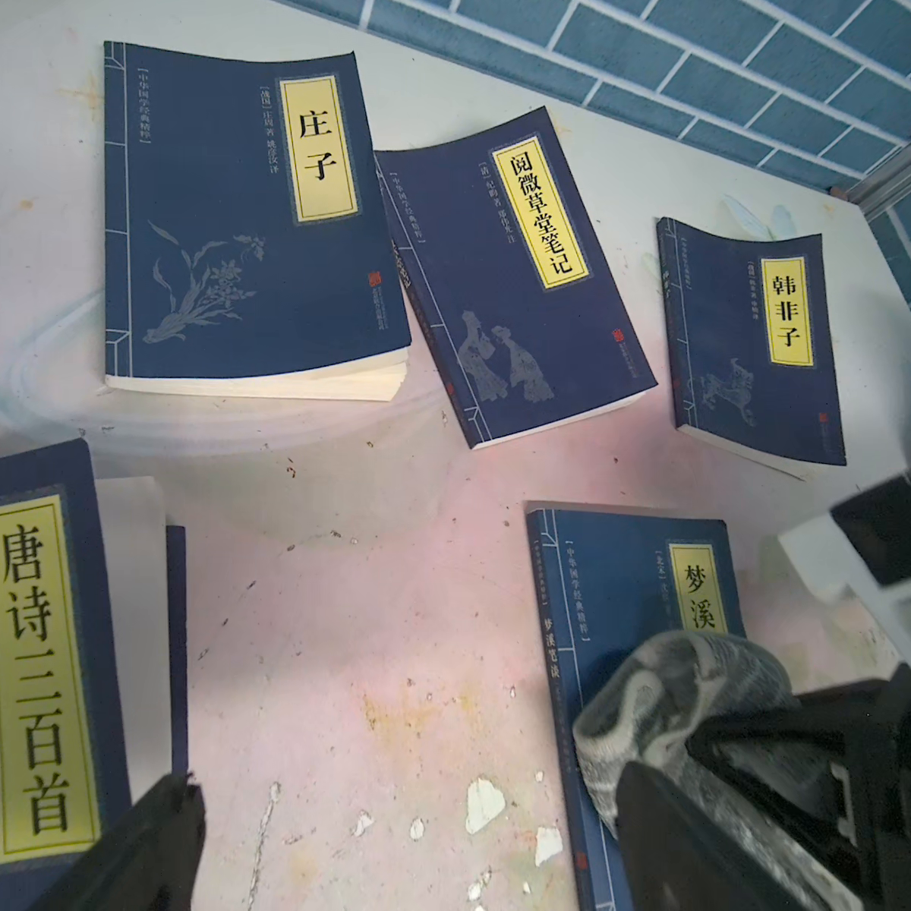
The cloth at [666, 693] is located 187 millimetres from the end effector's fingertips.
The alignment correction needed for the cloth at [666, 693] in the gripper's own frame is 119 millimetres right and 97 millimetres down.
